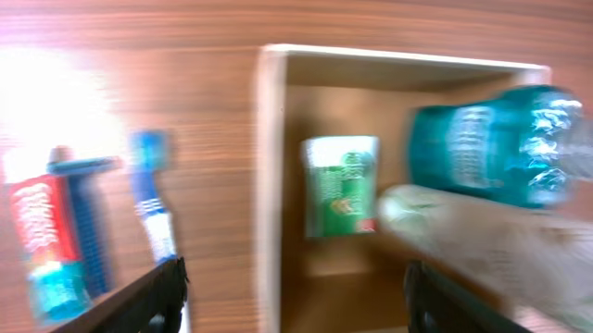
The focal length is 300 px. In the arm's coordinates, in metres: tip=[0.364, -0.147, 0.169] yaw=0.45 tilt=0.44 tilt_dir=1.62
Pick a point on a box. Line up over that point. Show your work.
Box: at (336, 91)
Going straight down, the gripper lands at: (269, 215)
Gap right in the image ≈ 0.070 m
Gap up in the image ≈ 0.094 m
Image right, in the arm's axes = (cos(yaw), sin(yaw)) = (cos(0.45), sin(0.45)) = (0.900, 0.435)
Image up, in the arm's axes = (-sin(yaw), cos(yaw)) = (-0.435, 0.900)
Move = gap right · image right + gap up · image up = 0.070 · (0.900, 0.435) + 0.094 · (-0.435, 0.900) = (0.022, 0.115) m
New position = tip + move = (0.364, -0.147) + (0.022, 0.115) = (0.386, -0.032) m
Length of the move = √(0.022² + 0.115²) = 0.117 m
Lined up already (within 0.02 m)? 0.117 ≥ 0.02, so no
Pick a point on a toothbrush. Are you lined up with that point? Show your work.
Toothbrush: at (149, 141)
Going straight down, the gripper lands at: (269, 215)
Gap right in the image ≈ -0.094 m
Gap up in the image ≈ 0.045 m
Image right, in the arm's axes = (cos(yaw), sin(yaw)) = (cos(0.45), sin(0.45)) = (0.900, 0.435)
Image up, in the arm's axes = (-sin(yaw), cos(yaw)) = (-0.435, 0.900)
Move = gap right · image right + gap up · image up = -0.094 · (0.900, 0.435) + 0.045 · (-0.435, 0.900) = (-0.104, 0.000) m
New position = tip + move = (0.364, -0.147) + (-0.104, 0.000) = (0.260, -0.147) m
Length of the move = √((-0.104)² + 0.000²) = 0.104 m
Lined up (within 0.02 m)? 0.104 ≥ 0.02, so no
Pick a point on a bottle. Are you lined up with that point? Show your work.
Bottle: at (517, 249)
Going straight down, the gripper lands at: (269, 215)
Gap right in the image ≈ 0.116 m
Gap up in the image ≈ -0.008 m
Image right, in the arm's axes = (cos(yaw), sin(yaw)) = (cos(0.45), sin(0.45)) = (0.900, 0.435)
Image up, in the arm's axes = (-sin(yaw), cos(yaw)) = (-0.435, 0.900)
Move = gap right · image right + gap up · image up = 0.116 · (0.900, 0.435) + (-0.008) · (-0.435, 0.900) = (0.108, 0.043) m
New position = tip + move = (0.364, -0.147) + (0.108, 0.043) = (0.472, -0.104) m
Length of the move = √(0.108² + 0.043²) = 0.116 m
Lined up (within 0.02 m)? 0.116 ≥ 0.02, so no
